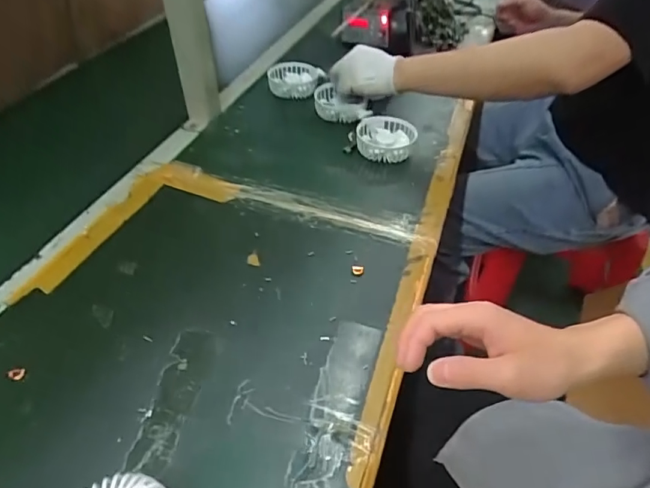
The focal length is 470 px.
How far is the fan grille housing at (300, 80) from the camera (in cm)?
89.0
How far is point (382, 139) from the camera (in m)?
0.722
